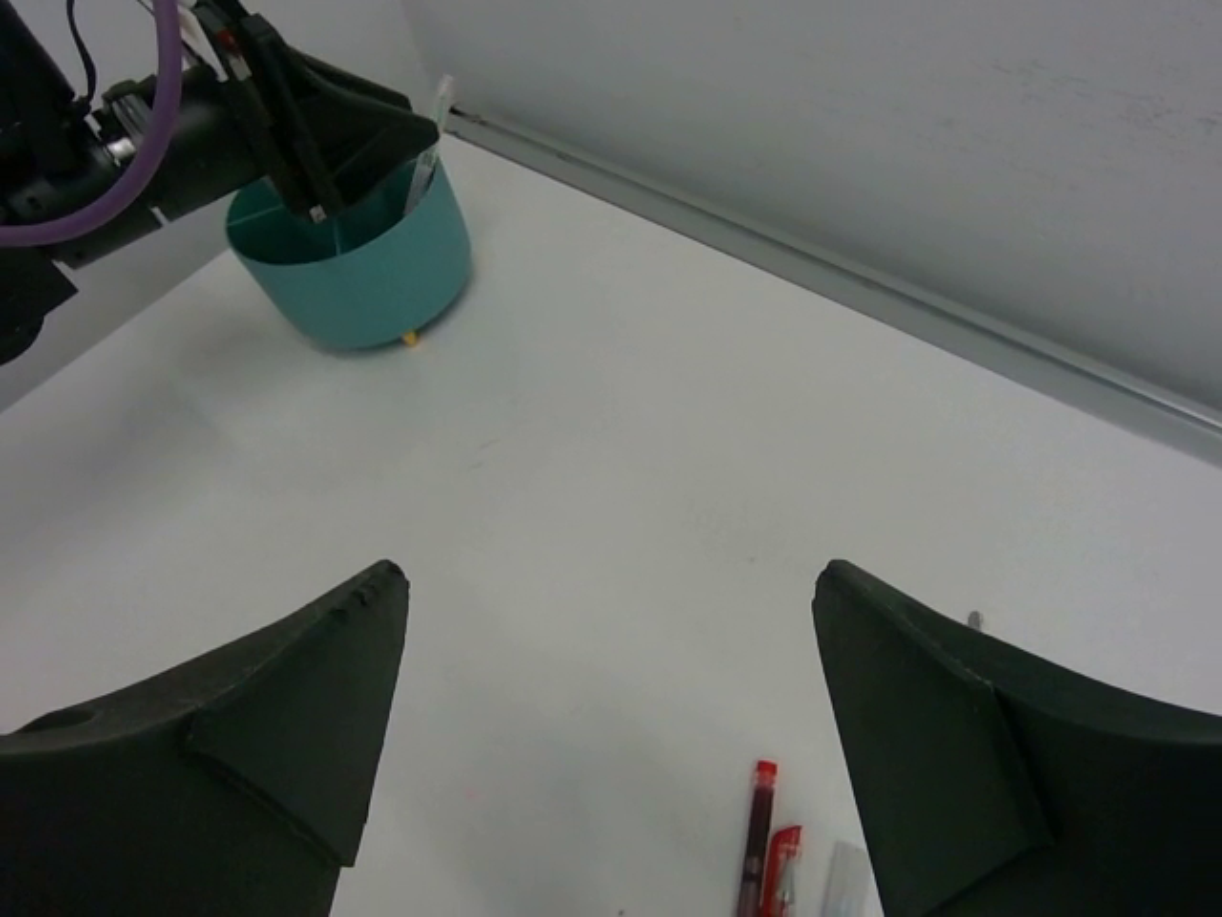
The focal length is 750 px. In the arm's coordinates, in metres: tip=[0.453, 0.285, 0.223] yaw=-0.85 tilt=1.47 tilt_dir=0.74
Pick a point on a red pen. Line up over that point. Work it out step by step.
Red pen: pixel (762, 843)
Spot straight below the gripper: (700, 817)
Offset right in the image ≈ 0.026 m
Offset up in the image ≈ -0.012 m
Image right, in the arm's axes = (cos(yaw), sin(yaw)) = (cos(-0.85), sin(-0.85)) = (0.660, -0.751)
Image up, in the arm's axes = (-sin(yaw), cos(yaw)) = (0.751, 0.660)
Move = offset right * image right + offset up * image up = 0.026 * (0.660, -0.751) + (-0.012) * (0.751, 0.660) = (0.008, -0.027) m
Target = tip + move = (0.453, 0.285) + (0.008, -0.027) = (0.461, 0.258) m
Distance to move = sqrt(0.008^2 + (-0.027)^2) = 0.028 m
Lined up before the move (within 0.02 m)? 0.028 >= 0.02, so no
